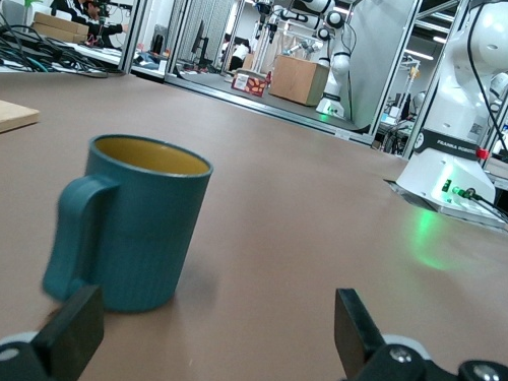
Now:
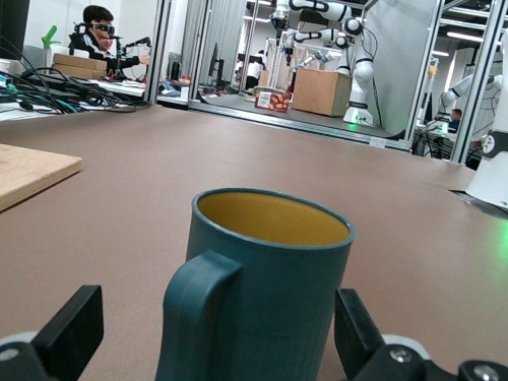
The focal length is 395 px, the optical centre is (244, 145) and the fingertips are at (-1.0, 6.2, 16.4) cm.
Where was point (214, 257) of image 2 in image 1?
[100, 177]
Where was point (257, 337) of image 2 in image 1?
[128, 237]
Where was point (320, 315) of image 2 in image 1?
[178, 225]
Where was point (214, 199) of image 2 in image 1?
[111, 140]
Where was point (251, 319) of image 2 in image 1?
[125, 224]
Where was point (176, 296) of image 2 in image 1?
[67, 199]
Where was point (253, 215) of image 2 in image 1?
[137, 153]
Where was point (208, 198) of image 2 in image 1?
[106, 139]
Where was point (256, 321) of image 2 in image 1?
[128, 225]
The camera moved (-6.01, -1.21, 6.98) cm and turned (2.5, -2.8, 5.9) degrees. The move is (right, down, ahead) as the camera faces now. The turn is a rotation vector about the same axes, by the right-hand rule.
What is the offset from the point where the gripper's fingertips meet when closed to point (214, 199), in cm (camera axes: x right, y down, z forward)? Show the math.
Match in image 1: (111, 140)
Lens distortion: small
Without the rotation = (111, 140) rotated by (-2.5, 2.8, -5.9) degrees = (133, 170)
Parallax in x = 133 - 214 = -81 px
Pixels from centre = 133 - 244 = -111 px
Depth = (focal length * move right - pixels from centre * move ahead) / parallax = (395 * (-6.01) - (-111) * 6.98) / (-81) = (-2373.95 - (-774.78)) / (-81) = -1599.17 / (-81) = 19.7 cm
Right of the camera = (x - centre x) * depth / focal length = (214 - 244) * 19.7 / 395 = -1.5 cm
Down from the camera = (y - centre y) * depth / focal length = (199 - 145) * 19.7 / 395 = 2.7 cm
Offset = (right, down, depth) - fingertips = (-1.5, 2.7, 19.7) - (-1.0, 6.2, 16.4) = (-0.5, -3.5, 3.3) cm
Between the fingers? no
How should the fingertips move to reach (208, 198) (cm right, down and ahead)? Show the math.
Match in image 1: (106, 139)
Lens distortion: small
Without the rotation = (106, 139) rotated by (-2.5, 2.8, -5.9) degrees = (128, 169)
Parallax in x = 128 - 208 = -80 px
Pixels from centre = 128 - 244 = -116 px
Depth = (focal length * move right - pixels from centre * move ahead) / parallax = (395 * (-6.01) - (-116) * 6.98) / (-80) = (-2373.95 - (-809.68)) / (-80) = -1564.27 / (-80) = 19.6 cm
Right of the camera = (x - centre x) * depth / focal length = (208 - 244) * 19.6 / 395 = -1.8 cm
Down from the camera = (y - centre y) * depth / focal length = (198 - 145) * 19.6 / 395 = 2.6 cm
Offset = (right, down, depth) - fingertips = (-1.8, 2.6, 19.6) - (-1.0, 6.2, 16.4) = (-0.8, -3.6, 3.2) cm
Between the fingers? no
